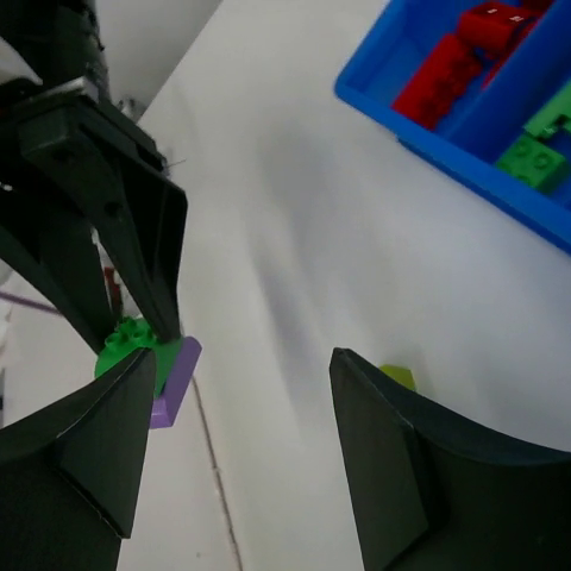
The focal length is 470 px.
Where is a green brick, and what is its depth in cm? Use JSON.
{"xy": [534, 163], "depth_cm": 26.8}
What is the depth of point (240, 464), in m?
0.412
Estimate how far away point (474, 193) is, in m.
0.319
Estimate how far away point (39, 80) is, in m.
0.165
